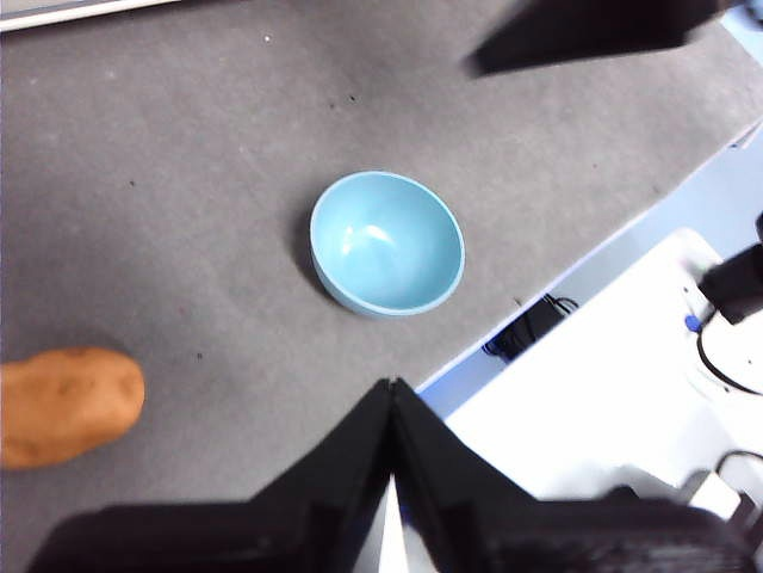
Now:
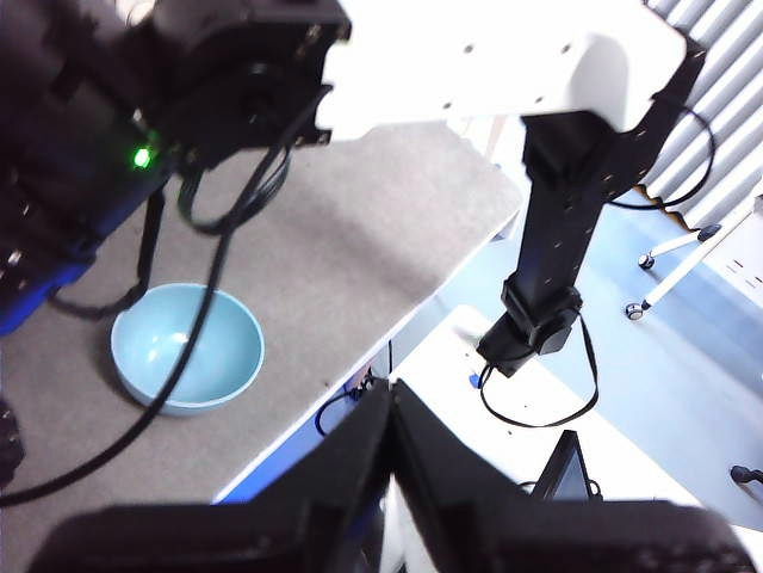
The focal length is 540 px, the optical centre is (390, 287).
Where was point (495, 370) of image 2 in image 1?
[718, 313]
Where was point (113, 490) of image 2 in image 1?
[302, 382]
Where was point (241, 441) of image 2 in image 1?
[426, 351]
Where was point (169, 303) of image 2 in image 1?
[364, 192]
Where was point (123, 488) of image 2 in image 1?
[311, 382]
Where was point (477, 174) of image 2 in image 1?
[722, 62]
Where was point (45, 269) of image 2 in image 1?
moved
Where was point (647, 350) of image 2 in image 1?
out of view
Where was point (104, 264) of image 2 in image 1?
[299, 139]
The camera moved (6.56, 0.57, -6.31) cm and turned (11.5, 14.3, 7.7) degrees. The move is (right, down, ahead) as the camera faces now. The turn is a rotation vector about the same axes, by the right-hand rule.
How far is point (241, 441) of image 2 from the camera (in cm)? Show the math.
Same point in image 1: (426, 351)
Lens distortion: small
Without the rotation = (426, 351) rotated by (-11.5, -14.3, -7.7) degrees = (305, 471)
Shift in x = 305 − 241 = 64 px
Pixels from centre = 305 − 390 = -85 px
Depth = (focal length × move right − pixels from centre × move ahead) ÷ shift = (540 × 6.56 − (-85) × (-6.31)) ÷ 64 = (3542.4 − 536.35) ÷ 64 = 3006.05 ÷ 64 = 47.0 cm
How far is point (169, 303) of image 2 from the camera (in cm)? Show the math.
Same point in image 1: (364, 192)
Lens distortion: small
Without the rotation = (364, 192) rotated by (-11.5, -14.3, -7.7) degrees = (220, 314)
Shift in x = 220 − 169 = 51 px
Pixels from centre = 220 − 390 = -170 px
Depth = (focal length × move right − pixels from centre × move ahead) ÷ shift = (540 × 6.56 − (-170) × (-6.31)) ÷ 51 = (3542.4 − 1072.7) ÷ 51 = 2469.7 ÷ 51 = 48.4 cm
